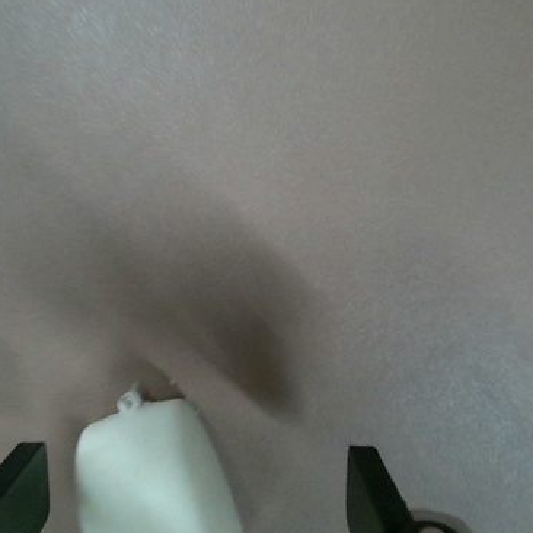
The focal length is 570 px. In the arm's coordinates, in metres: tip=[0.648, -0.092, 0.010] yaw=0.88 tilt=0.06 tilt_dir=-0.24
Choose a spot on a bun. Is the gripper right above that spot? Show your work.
Bun: at (162, 510)
Spot straight below the gripper: (196, 483)
Gap right in the picture ≈ -0.008 m
Gap up in the picture ≈ 0.002 m
Picture right, in the arm's axes = (cos(yaw), sin(yaw)) = (cos(0.88), sin(0.88)) = (0.637, 0.771)
Picture up, in the arm's axes = (-sin(yaw), cos(yaw)) = (-0.771, 0.637)
Move = gap right * picture right + gap up * picture up = -0.008 * (0.637, 0.771) + 0.002 * (-0.771, 0.637) = (-0.007, -0.005) m
New position = tip + move = (0.648, -0.092) + (-0.007, -0.005) = (0.641, -0.097) m
Length of the move = sqrt((-0.007)^2 + (-0.005)^2) = 0.009 m
Lined up (within 0.02 m)? 0.009 < 0.02, so yes
